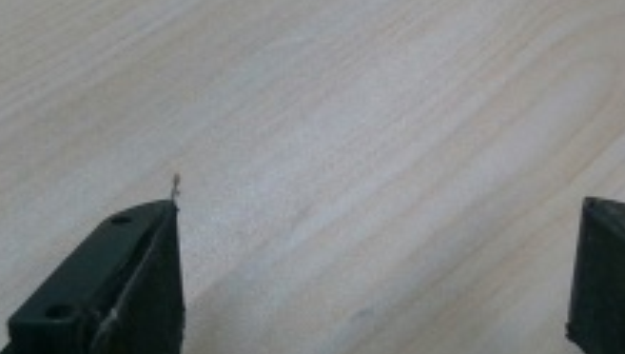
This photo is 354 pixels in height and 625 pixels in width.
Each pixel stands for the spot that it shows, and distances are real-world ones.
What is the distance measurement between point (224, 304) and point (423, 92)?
0.211 ft

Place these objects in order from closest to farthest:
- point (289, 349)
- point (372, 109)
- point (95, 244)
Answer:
point (95, 244) → point (289, 349) → point (372, 109)

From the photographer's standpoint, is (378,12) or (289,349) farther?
(378,12)

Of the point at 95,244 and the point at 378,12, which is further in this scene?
the point at 378,12

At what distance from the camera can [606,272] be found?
82mm

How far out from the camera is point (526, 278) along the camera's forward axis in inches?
4.80

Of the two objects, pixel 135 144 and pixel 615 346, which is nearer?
pixel 615 346

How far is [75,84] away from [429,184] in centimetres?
8.0

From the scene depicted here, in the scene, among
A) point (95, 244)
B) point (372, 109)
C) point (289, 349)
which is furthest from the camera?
point (372, 109)

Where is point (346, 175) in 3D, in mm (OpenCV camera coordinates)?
(7, 0, 130)

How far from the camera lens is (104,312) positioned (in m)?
0.068

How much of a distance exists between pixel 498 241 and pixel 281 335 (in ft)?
0.157

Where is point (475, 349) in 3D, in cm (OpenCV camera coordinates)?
(3.1, 3.3, 11.5)

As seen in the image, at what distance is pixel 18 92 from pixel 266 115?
5.4cm

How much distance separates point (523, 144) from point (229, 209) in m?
0.066

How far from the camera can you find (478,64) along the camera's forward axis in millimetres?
145

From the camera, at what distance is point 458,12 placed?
15.1 centimetres

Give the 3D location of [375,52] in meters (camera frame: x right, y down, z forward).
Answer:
(0.015, -0.029, 0.144)

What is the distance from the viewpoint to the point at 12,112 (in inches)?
5.24

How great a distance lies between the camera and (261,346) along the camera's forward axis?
0.114 meters

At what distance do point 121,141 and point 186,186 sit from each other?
1.8 cm

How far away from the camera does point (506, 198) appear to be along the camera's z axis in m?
0.129

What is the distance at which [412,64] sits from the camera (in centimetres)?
14.4
